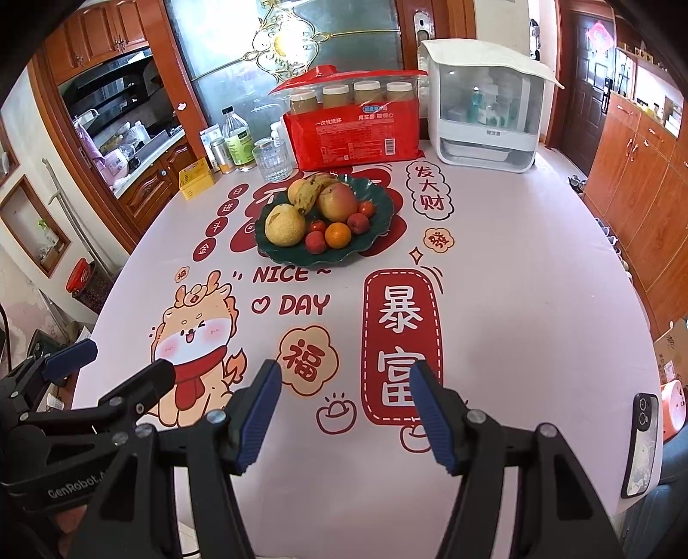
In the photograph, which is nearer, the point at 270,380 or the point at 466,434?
the point at 466,434

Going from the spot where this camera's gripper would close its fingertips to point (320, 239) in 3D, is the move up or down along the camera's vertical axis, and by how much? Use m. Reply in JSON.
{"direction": "up", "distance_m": 0.119}

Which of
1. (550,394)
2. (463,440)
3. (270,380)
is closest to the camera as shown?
(463,440)

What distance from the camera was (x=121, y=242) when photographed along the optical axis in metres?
1.01

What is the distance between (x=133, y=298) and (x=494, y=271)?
26.87 inches

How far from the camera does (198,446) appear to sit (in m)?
0.06

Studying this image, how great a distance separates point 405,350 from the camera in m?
0.30

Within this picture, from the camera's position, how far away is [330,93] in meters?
0.41

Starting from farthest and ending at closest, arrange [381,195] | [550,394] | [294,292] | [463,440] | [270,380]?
[381,195] > [294,292] > [550,394] > [270,380] > [463,440]

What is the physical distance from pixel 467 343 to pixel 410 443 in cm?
13.4

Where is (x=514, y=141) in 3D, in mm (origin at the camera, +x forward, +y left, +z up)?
(396, -355, 326)

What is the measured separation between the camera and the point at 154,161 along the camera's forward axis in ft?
3.79

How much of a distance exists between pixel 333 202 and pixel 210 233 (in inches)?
11.33

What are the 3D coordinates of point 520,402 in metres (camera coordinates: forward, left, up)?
(0.233, -0.200, -0.122)

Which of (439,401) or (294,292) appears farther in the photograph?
(294,292)

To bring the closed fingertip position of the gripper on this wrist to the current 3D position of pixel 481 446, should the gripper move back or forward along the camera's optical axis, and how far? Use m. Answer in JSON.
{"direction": "back", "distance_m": 0.068}

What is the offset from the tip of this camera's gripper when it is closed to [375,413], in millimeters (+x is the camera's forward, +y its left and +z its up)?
(132, -31, -89)

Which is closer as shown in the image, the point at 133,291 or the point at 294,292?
the point at 294,292

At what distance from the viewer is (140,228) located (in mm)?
1145

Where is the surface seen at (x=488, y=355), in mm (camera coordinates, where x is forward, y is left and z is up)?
(273, -170, -70)

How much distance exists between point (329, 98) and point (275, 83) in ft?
0.86

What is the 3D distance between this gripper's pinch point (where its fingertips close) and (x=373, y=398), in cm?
16.3

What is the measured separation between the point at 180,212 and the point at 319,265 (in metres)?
0.49

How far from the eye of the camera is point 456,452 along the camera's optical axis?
0.207 feet

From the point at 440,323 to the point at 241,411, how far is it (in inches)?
10.84

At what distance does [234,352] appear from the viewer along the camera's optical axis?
326mm

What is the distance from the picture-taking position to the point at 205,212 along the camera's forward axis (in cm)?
55.1
